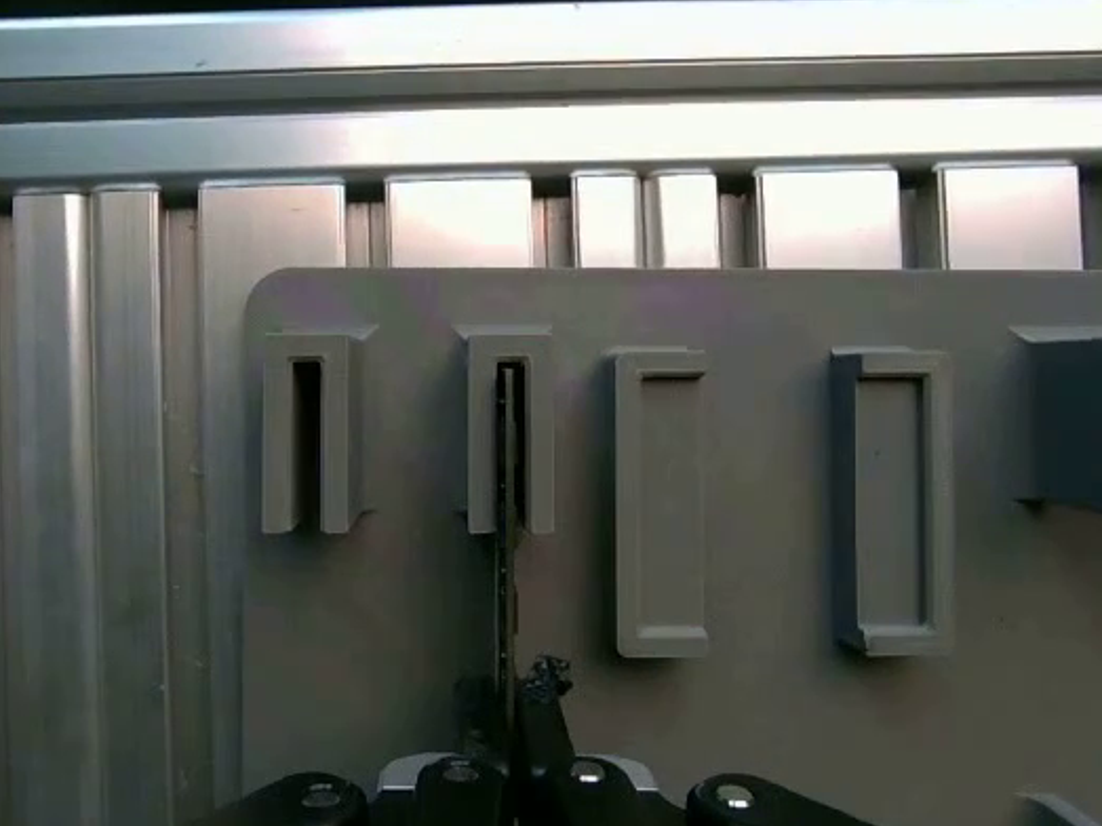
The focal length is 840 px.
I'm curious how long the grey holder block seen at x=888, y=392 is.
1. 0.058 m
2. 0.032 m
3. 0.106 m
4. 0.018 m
1
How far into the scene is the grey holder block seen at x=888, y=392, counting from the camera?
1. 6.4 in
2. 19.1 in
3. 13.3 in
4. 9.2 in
1
